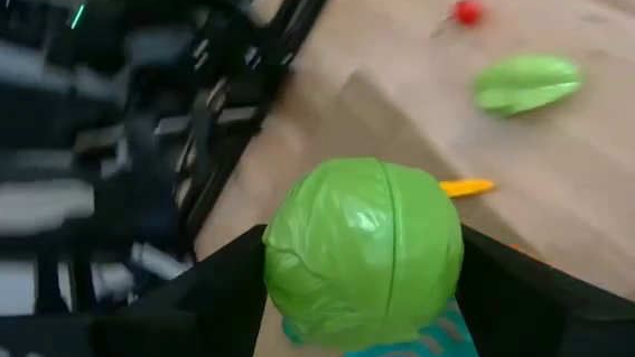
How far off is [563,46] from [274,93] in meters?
0.401

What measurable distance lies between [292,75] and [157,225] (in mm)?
384

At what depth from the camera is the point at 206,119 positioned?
1.233 ft

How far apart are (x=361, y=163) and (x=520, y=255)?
0.043m

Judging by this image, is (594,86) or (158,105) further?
(158,105)

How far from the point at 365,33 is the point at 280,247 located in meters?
0.436

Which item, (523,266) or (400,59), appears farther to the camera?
(400,59)

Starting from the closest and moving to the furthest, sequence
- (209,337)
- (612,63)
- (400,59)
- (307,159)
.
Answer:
(209,337) → (612,63) → (400,59) → (307,159)

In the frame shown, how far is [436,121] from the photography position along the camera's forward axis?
0.379 meters

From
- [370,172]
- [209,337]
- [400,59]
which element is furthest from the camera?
[400,59]

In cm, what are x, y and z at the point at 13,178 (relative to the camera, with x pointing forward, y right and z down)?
(153.7, -126.1, 0.0)

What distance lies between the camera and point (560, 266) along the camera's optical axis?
284 mm

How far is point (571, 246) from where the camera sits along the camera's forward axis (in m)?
0.280

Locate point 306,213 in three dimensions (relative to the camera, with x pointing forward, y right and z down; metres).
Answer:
(0.088, -0.003, 0.008)

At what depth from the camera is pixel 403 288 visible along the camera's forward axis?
0.260ft

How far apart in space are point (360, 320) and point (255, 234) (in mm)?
35

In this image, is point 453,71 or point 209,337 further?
point 453,71

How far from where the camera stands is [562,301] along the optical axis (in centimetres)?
6.1

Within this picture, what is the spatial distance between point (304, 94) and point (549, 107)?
32.8cm

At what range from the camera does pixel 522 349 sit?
7.0 cm

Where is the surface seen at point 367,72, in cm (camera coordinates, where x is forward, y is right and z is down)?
(45.4, 6.3, -13.3)

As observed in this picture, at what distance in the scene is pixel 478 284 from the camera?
0.085 metres

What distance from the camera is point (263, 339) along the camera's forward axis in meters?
0.537
